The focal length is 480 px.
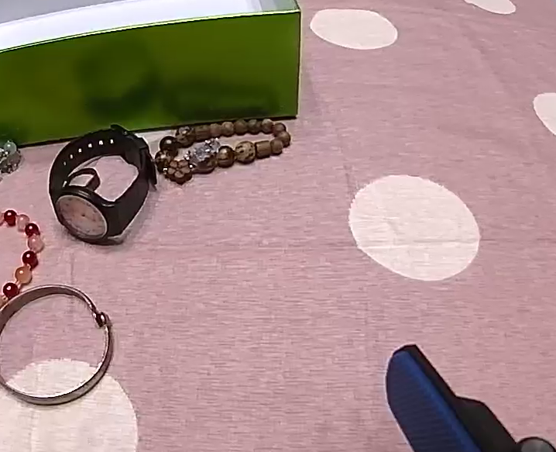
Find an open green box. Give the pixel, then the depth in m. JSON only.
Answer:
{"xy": [111, 93], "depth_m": 0.256}

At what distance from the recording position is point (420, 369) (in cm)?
10.2

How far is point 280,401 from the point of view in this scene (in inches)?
7.35

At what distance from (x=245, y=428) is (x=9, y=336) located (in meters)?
0.118

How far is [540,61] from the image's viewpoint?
36.1cm

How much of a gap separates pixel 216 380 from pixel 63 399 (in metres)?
0.066

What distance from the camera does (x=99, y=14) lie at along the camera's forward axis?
385 mm

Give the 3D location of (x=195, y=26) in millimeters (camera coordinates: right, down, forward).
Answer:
(-40, -105, 232)

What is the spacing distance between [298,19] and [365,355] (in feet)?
0.563

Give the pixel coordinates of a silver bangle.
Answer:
(49, 345)

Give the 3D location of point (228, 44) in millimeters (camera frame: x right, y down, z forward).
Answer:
(-24, -98, 245)

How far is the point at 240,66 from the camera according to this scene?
0.257 m

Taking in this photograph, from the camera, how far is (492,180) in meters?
0.268

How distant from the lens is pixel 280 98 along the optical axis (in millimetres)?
280

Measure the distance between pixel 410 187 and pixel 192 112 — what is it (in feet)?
0.443

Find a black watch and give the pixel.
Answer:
(104,190)

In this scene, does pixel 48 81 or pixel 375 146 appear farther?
pixel 375 146

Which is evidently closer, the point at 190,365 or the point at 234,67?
the point at 190,365

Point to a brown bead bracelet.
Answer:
(224, 151)

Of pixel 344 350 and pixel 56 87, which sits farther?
pixel 56 87

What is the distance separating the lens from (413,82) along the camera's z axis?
1.069 feet
